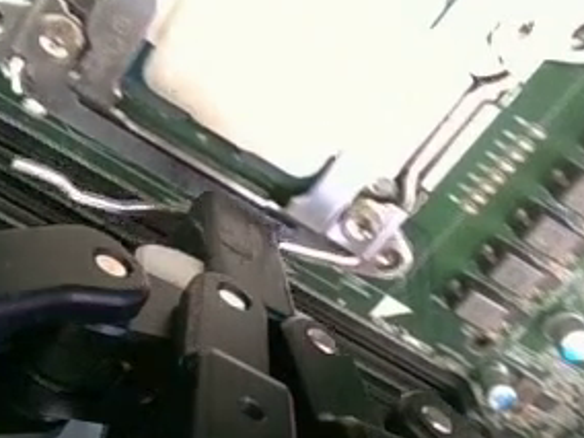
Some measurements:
- How far away does point (1, 50) sit from the point where this was shot, in centimeters? Answer in a sentence.
- It's 15.2 centimeters away.
- How far away does the cpu at (305, 3) sit from the point where this was shot, in centimeters? Answer in a sentence.
- It's 14.8 centimeters away.
- How far away does point (140, 149) sit from the point where this was shot, in centimeters? Answer in a sentence.
- It's 16.3 centimeters away.
- How far away does point (200, 35) sit from the point where this was shot, in centimeters? Answer in a sentence.
- It's 14.8 centimeters away.
- How far away does point (190, 428) sit from the point where this was shot, in centimeters? Answer in a sentence.
- It's 8.4 centimeters away.
